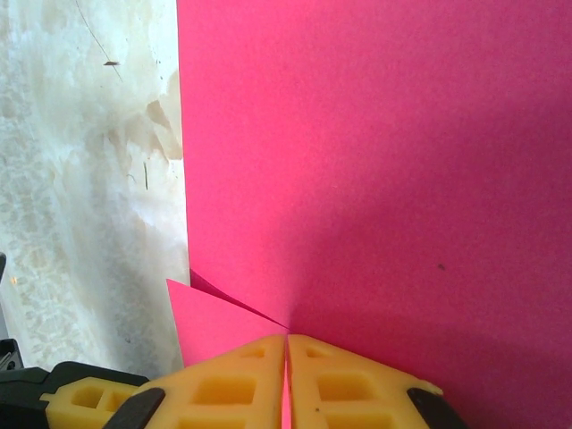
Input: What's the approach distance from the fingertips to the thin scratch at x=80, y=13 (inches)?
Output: approximately 3.6 inches
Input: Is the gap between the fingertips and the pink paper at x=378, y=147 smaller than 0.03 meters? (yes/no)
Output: no
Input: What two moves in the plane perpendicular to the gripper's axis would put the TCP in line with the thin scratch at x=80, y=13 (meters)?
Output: 0.081 meters left / 0.085 meters up
